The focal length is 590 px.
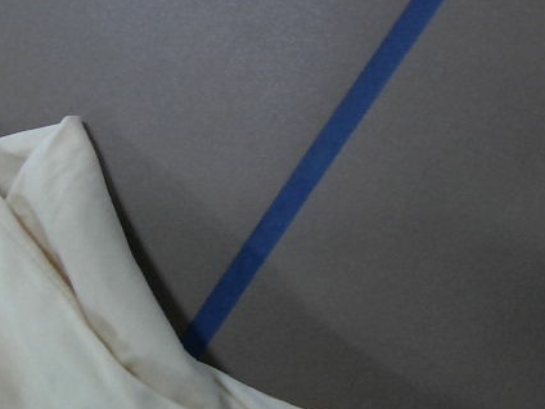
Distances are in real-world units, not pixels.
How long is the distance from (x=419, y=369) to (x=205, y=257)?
0.278 ft

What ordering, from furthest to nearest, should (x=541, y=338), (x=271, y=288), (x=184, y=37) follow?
(x=184, y=37)
(x=271, y=288)
(x=541, y=338)

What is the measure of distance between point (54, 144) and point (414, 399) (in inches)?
6.44

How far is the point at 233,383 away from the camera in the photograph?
0.21 m

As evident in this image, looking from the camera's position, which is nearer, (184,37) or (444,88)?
(444,88)

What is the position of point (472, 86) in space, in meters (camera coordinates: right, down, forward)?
(0.069, -0.041, 0.206)

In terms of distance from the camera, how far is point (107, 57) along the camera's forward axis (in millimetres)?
245

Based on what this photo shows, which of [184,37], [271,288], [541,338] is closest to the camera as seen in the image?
[541,338]

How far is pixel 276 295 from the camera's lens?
21.5 cm

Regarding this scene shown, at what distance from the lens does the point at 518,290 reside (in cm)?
19.5

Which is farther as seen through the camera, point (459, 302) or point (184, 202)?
point (184, 202)

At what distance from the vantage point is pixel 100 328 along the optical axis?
214 mm

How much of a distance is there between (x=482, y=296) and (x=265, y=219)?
0.08 metres

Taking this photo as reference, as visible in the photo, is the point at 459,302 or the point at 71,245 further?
the point at 71,245

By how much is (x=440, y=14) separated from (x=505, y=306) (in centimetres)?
10.3

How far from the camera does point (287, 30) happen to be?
226 mm

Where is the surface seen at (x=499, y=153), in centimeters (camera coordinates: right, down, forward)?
(7.6, -1.7, 20.1)

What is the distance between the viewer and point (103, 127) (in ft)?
0.79

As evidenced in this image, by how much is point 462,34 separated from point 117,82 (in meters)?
0.14

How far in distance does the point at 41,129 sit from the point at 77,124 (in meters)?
0.02

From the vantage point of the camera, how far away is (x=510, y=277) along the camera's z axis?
0.644 feet

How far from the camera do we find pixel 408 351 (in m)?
0.20

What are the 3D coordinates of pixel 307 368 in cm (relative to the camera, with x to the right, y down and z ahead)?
(1.2, 5.7, 20.9)
